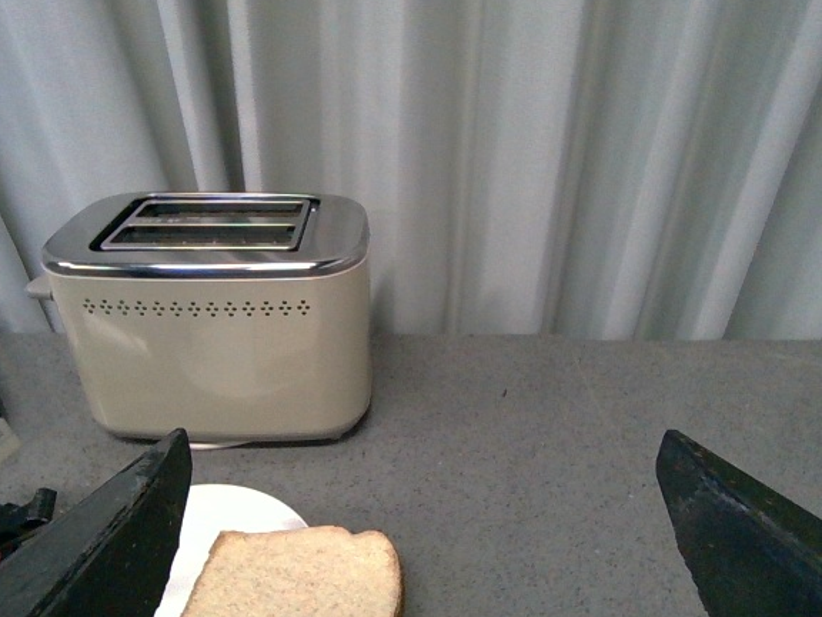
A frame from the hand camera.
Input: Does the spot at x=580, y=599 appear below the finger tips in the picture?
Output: yes
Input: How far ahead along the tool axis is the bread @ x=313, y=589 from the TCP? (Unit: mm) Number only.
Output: 142
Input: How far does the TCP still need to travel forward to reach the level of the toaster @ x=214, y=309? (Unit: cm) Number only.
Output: 29
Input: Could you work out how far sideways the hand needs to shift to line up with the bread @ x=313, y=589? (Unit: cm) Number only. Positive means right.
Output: -4
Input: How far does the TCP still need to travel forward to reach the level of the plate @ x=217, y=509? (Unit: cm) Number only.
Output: 22
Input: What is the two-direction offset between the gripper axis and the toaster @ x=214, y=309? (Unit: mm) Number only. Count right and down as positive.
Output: [-120, 134]
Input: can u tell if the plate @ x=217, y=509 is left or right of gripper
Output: left
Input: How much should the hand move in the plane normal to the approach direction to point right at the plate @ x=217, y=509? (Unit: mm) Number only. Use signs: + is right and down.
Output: [-122, 272]
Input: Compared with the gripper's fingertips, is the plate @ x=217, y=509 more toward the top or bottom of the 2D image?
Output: bottom
